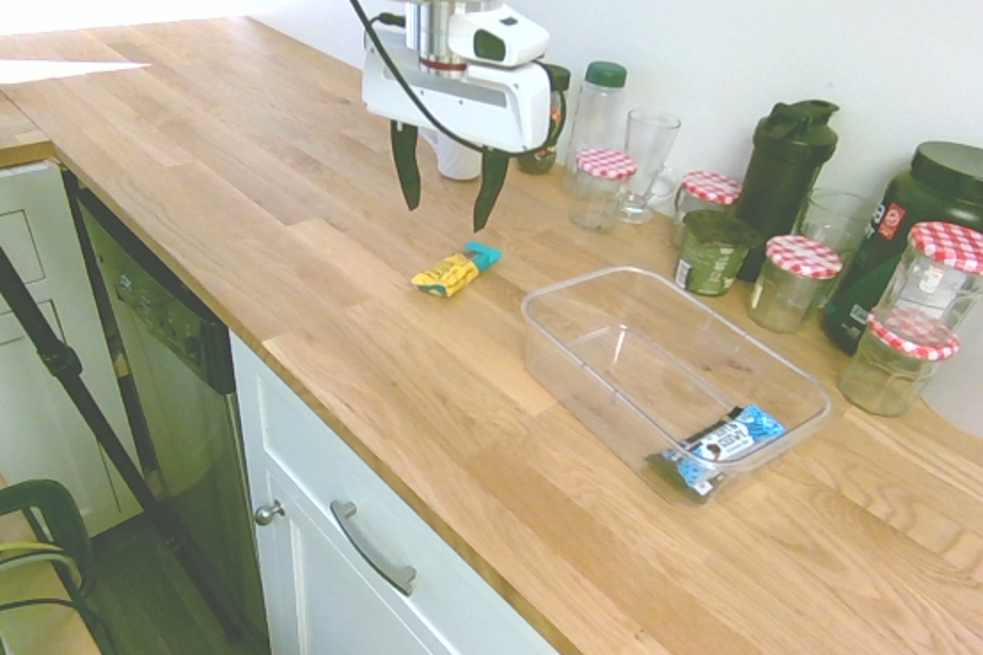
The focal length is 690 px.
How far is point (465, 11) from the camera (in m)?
0.58
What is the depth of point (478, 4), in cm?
58.6
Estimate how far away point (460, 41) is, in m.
0.59
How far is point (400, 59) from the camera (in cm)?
66.1
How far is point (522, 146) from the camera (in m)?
0.63
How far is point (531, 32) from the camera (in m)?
0.60
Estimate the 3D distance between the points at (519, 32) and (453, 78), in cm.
7.7
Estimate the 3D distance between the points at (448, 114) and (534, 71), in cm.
9.5
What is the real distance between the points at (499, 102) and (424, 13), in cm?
9.8
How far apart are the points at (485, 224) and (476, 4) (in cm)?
21.3
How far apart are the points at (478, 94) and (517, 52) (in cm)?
6.6
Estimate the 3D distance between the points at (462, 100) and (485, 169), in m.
0.07
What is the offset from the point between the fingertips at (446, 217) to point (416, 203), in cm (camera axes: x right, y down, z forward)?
-3.3, -1.8, 1.4
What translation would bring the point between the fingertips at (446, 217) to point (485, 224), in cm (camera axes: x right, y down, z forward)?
4.1, 1.2, -2.2
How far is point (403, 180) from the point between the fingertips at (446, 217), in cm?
6.0
